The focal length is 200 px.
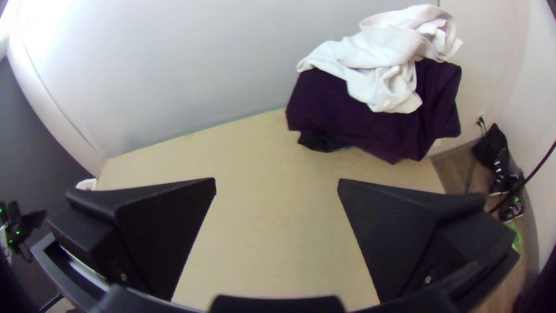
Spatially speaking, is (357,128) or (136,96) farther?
(136,96)

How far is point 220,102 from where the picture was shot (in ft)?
2.229

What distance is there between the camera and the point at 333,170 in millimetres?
378

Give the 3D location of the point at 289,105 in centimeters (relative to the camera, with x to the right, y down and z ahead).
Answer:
(2.1, -5.1, 36.9)

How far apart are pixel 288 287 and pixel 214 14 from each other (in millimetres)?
644

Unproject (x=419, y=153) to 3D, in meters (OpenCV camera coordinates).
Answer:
(0.212, 0.031, 0.246)

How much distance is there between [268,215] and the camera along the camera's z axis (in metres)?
0.353

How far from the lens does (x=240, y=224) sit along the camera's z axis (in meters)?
0.356

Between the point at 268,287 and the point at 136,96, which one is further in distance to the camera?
the point at 136,96

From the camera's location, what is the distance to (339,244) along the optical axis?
0.279 metres

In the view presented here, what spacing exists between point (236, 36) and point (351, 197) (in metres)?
0.545

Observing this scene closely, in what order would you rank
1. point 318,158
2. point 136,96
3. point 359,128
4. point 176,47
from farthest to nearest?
point 136,96 → point 176,47 → point 318,158 → point 359,128

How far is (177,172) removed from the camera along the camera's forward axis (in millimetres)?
505

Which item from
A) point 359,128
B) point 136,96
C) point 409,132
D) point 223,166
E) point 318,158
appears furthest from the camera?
point 136,96

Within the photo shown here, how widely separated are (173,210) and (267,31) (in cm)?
54.1

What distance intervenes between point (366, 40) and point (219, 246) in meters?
0.447

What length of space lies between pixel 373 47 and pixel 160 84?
67.0 centimetres

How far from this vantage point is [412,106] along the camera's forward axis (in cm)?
21.1

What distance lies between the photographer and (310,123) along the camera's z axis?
36.0 centimetres

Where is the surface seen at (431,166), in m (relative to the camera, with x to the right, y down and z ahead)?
(0.302, 0.066, 0.303)

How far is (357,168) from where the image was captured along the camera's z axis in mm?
363

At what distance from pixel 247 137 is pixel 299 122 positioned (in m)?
0.195

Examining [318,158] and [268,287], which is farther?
[318,158]
